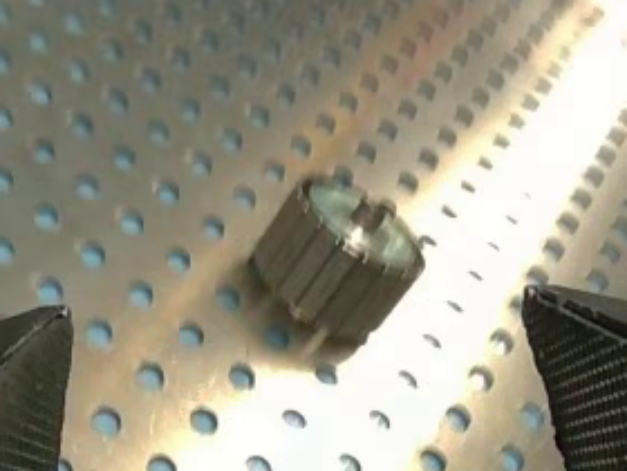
Input: How far back from the lens is point (466, 404) (meters)?
Output: Approx. 0.216 m.
Input: Find the distance between point (242, 135) and the camera. I need it in meters.
Output: Approx. 0.244 m.
Input: Tell me the distance between the camera and point (124, 151). I need it in meters.
Output: Approx. 0.225 m.
Input: What distance separates point (137, 391) from the camera (meters)?
Output: Approx. 0.184 m.
Input: depth from camera for point (619, 274)
I need it in meters.
Output: Approx. 0.267 m.
Input: camera to point (448, 433) distance pls
I need it in meters.
Output: Approx. 0.209 m.
